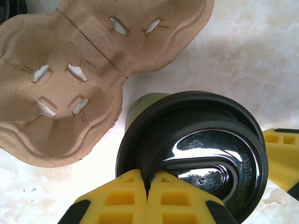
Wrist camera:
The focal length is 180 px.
I'd like to know which is nearer the camera: pixel column 92, row 8 or the lid at pixel column 201, row 145.
The lid at pixel column 201, row 145

If you stretched a string from the lid at pixel column 201, row 145 straight to pixel column 245, row 88, how long would it be?
163 millimeters

Which of the two, pixel column 278, row 173 or pixel column 245, row 88, is further from the camera?
Pixel column 245, row 88

Please compute the straight-line distance between pixel column 53, row 23 and pixel column 36, row 210.
202 millimeters

